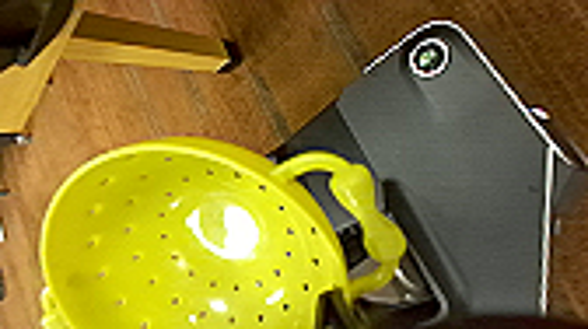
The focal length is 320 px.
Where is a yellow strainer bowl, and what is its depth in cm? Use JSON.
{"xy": [190, 243], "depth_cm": 16.5}
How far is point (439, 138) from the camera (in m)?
0.480
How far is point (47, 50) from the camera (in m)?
0.391
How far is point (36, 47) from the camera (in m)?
0.320
